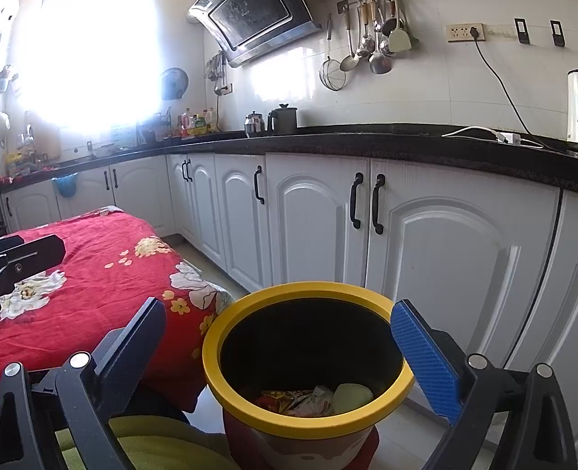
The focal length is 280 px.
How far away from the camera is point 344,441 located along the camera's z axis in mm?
262

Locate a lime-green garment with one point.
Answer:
[154, 467]

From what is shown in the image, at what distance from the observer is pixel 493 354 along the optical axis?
40.1 centimetres

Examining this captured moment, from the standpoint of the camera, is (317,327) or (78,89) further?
(78,89)

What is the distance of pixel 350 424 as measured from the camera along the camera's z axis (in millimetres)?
205

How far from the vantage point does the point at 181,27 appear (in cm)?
193.5

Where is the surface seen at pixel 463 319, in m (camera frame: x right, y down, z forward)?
(0.346, 0.169, 0.453)

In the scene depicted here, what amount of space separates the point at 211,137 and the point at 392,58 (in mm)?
1001

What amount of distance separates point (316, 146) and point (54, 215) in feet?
5.607

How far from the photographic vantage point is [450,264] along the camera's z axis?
459mm

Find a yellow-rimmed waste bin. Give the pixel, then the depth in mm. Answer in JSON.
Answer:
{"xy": [308, 419], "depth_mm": 214}

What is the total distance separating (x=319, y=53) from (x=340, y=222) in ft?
3.418

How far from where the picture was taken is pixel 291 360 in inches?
18.28

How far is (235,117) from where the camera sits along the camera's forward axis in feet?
6.423

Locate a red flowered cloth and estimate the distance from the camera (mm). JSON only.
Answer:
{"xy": [99, 272], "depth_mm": 381}

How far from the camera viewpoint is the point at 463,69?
2.347 feet

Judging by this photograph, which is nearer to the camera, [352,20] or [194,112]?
[352,20]

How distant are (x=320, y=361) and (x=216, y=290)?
0.792 feet

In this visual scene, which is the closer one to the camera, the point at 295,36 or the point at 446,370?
the point at 446,370

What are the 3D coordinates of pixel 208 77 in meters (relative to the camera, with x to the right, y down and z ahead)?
(-0.713, -1.412, 2.129)
